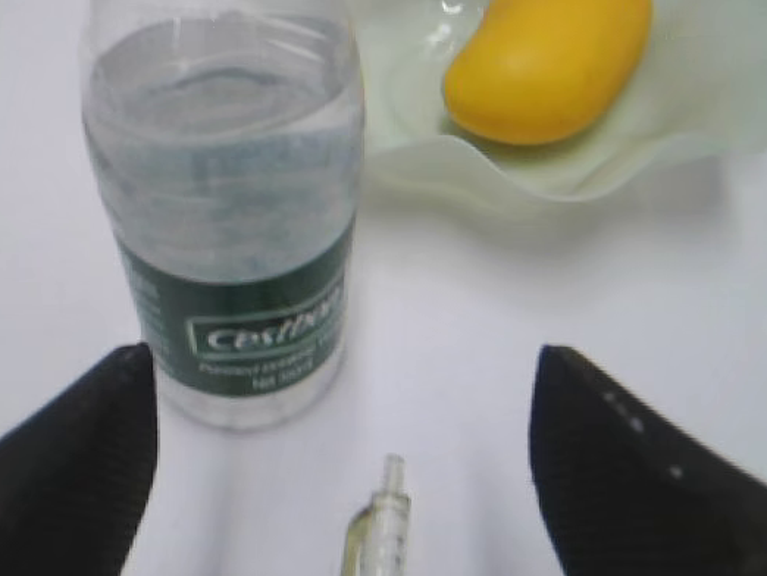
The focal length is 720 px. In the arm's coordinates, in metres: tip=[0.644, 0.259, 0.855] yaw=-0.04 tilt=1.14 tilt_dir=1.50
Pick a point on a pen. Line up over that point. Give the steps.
Pen: at (372, 540)
Spot straight below the gripper: (307, 570)
Gap right in the picture ≈ 0.016 m
Gap up in the picture ≈ 0.006 m
Picture right, in the arm's axes = (cos(yaw), sin(yaw)) = (cos(-0.04), sin(-0.04)) = (0.999, -0.040)
Picture up, in the arm's axes = (-sin(yaw), cos(yaw)) = (0.040, 0.999)
Move = gap right × picture right + gap up × picture up = 0.016 × (0.999, -0.040) + 0.006 × (0.040, 0.999) = (0.016, 0.005) m
Target = tip + move = (0.644, 0.259) + (0.016, 0.005) = (0.660, 0.264) m
Length of the move = √(0.016² + 0.005²) = 0.017 m
Lined up before moving (within 0.02 m)? 0.017 < 0.02, so yes
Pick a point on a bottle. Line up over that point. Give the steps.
Bottle: at (221, 200)
Spot straight below the gripper: (307, 570)
Gap right in the picture ≈ -0.023 m
Gap up in the picture ≈ 0.034 m
Picture right, in the arm's axes = (cos(yaw), sin(yaw)) = (cos(-0.04), sin(-0.04)) = (0.999, -0.040)
Picture up, in the arm's axes = (-sin(yaw), cos(yaw)) = (0.040, 0.999)
Move = gap right × picture right + gap up × picture up = -0.023 × (0.999, -0.040) + 0.034 × (0.040, 0.999) = (-0.022, 0.035) m
Target = tip + move = (0.644, 0.259) + (-0.022, 0.035) = (0.622, 0.294) m
Length of the move = √((-0.022)² + 0.035²) = 0.041 m
Lined up before moving (within 0.02 m)? 0.041 ≥ 0.02, so no
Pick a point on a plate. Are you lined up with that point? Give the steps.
Plate: at (723, 81)
Spot straight below the gripper: (307, 570)
Gap right in the picture ≈ 0.150 m
Gap up in the picture ≈ 0.165 m
Picture right, in the arm's axes = (cos(yaw), sin(yaw)) = (cos(-0.04), sin(-0.04)) = (0.999, -0.040)
Picture up, in the arm's axes = (-sin(yaw), cos(yaw)) = (0.040, 0.999)
Move = gap right × picture right + gap up × picture up = 0.150 × (0.999, -0.040) + 0.165 × (0.040, 0.999) = (0.156, 0.159) m
Target = tip + move = (0.644, 0.259) + (0.156, 0.159) = (0.800, 0.418) m
Length of the move = √(0.156² + 0.159²) = 0.223 m
Lined up (within 0.02 m)? 0.223 ≥ 0.02, so no
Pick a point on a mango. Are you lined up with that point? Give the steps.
Mango: at (547, 50)
Spot straight below the gripper: (307, 570)
Gap right in the picture ≈ 0.079 m
Gap up in the picture ≈ 0.164 m
Picture right, in the arm's axes = (cos(yaw), sin(yaw)) = (cos(-0.04), sin(-0.04)) = (0.999, -0.040)
Picture up, in the arm's axes = (-sin(yaw), cos(yaw)) = (0.040, 0.999)
Move = gap right × picture right + gap up × picture up = 0.079 × (0.999, -0.040) + 0.164 × (0.040, 0.999) = (0.085, 0.161) m
Target = tip + move = (0.644, 0.259) + (0.085, 0.161) = (0.729, 0.420) m
Length of the move = √(0.085² + 0.161²) = 0.182 m
Lined up (within 0.02 m)? 0.182 ≥ 0.02, so no
